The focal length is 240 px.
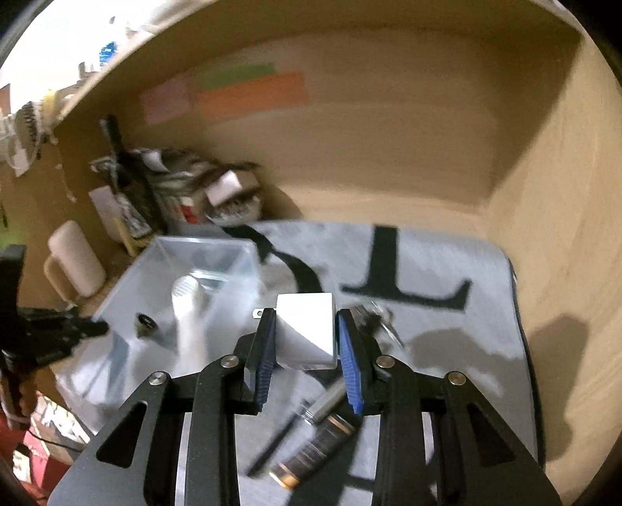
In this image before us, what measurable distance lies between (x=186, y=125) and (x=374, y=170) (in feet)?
1.27

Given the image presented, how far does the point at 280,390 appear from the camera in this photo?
0.687 feet

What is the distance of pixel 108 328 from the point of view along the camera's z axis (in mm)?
201

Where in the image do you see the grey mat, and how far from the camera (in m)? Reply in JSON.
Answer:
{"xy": [447, 331], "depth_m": 0.229}

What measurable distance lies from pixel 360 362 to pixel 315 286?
0.23m

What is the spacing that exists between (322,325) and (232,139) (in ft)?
1.38

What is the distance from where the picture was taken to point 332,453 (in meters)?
0.15

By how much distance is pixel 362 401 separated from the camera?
0.06 metres

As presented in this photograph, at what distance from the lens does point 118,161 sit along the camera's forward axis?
284mm

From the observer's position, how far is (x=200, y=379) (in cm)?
6.6

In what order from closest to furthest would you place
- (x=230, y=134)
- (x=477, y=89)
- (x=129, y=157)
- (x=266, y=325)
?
(x=266, y=325) < (x=477, y=89) < (x=129, y=157) < (x=230, y=134)

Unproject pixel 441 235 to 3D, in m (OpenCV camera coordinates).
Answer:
(0.213, -0.036, 0.332)

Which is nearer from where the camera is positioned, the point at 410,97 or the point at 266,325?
the point at 266,325

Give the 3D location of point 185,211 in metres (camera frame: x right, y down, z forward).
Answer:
(-0.222, -0.088, 0.403)

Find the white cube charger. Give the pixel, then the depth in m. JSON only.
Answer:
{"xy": [307, 331], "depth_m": 0.108}

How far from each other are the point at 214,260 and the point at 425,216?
362mm

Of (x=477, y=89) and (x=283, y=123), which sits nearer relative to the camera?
(x=477, y=89)

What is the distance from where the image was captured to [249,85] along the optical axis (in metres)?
0.33

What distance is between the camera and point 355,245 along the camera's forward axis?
1.172 feet
